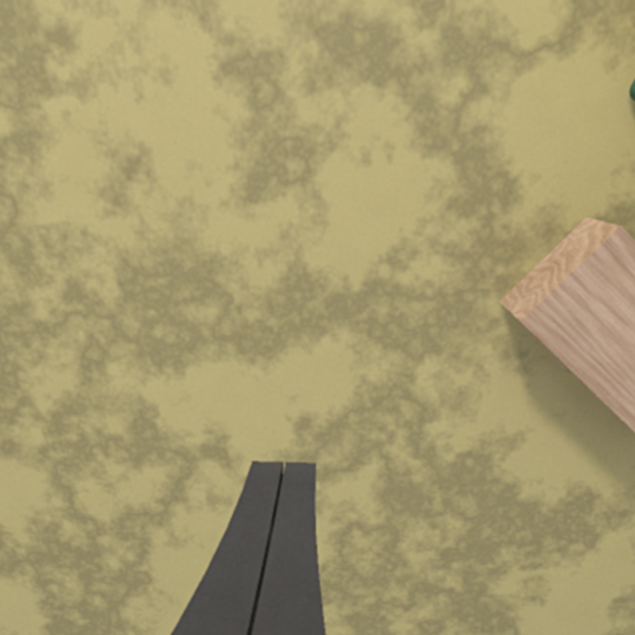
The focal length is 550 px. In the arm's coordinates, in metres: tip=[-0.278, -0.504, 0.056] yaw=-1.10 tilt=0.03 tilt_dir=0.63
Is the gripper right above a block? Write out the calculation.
Block: at (623, 335)
Spot straight below the gripper: (314, 321)
Error right in the picture ≈ 0.110 m
Error up in the picture ≈ 0.006 m, after correcting for the viewing angle (in raw pixels, the point is below the landing spot)
Picture right, in the arm's axes = (cos(yaw), sin(yaw)) = (cos(-1.10), sin(-1.10)) = (0.454, -0.891)
Picture up, in the arm's axes = (-sin(yaw), cos(yaw)) = (0.891, 0.454)
Move = error right × picture right + error up × picture up = 0.110 × (0.454, -0.891) + 0.006 × (0.891, 0.454) = (0.055, -0.095) m
Target = tip + move = (-0.278, -0.504) + (0.055, -0.095) = (-0.223, -0.599) m
Length of the move = √(0.055² + (-0.095)²) = 0.110 m
Lined up (within 0.02 m)? 0.110 ≥ 0.02, so no
